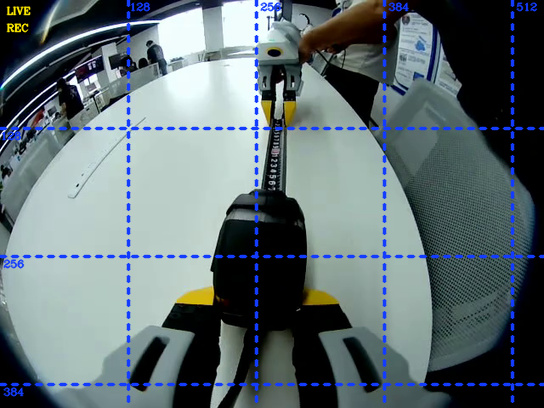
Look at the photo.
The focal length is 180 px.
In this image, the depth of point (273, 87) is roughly 28.0 cm.
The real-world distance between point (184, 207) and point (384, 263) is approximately 22.7 cm.
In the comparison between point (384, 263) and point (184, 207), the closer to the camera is point (384, 263).
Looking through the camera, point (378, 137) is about 31.0 cm away.
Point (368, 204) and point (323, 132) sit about 16.7 cm from each other.
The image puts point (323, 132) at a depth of 29.8 cm.
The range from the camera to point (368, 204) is 19.7 cm.
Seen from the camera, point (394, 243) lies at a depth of 16.4 cm.
